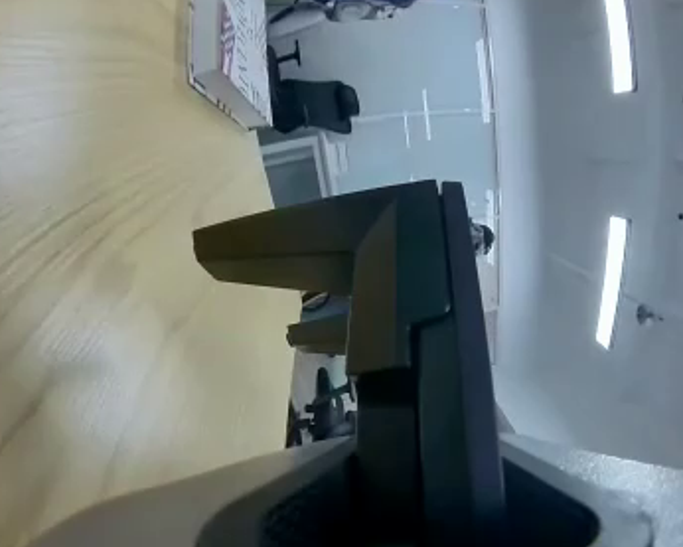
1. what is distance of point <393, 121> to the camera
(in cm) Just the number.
260.7
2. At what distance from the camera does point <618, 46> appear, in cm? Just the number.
125.3
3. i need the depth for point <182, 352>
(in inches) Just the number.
8.3
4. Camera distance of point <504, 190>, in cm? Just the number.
281.4
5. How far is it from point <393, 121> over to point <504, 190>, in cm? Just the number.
137.0
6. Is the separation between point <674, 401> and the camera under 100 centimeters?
No.
